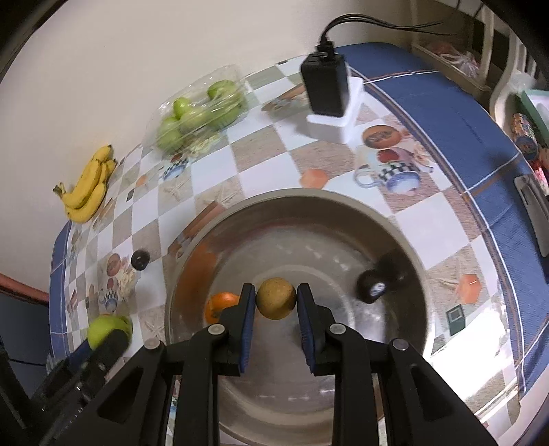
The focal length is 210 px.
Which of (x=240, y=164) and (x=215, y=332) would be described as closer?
(x=215, y=332)

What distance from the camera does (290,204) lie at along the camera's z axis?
18.4cm

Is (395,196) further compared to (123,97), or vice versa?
(123,97)

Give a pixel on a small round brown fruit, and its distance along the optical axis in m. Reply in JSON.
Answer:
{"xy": [276, 298], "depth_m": 0.116}

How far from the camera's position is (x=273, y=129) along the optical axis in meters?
0.257

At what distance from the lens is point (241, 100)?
0.258 meters

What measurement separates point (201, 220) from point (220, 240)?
5.8 centimetres

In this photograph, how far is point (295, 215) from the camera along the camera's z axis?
19.1 centimetres

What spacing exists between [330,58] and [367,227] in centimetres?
15.8

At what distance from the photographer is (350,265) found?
0.570 feet

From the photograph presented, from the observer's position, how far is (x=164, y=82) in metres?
0.296

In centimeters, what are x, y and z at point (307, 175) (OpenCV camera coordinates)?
(3.7, -6.5, 21.8)

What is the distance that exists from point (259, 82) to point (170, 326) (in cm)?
40.5

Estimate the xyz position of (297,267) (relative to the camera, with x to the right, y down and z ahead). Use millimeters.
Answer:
(22, 29, 189)

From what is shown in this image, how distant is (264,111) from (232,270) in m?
0.234

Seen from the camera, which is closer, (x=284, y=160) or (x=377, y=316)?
(x=377, y=316)

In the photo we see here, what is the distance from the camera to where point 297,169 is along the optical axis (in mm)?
224

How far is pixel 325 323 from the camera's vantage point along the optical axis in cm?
8.3
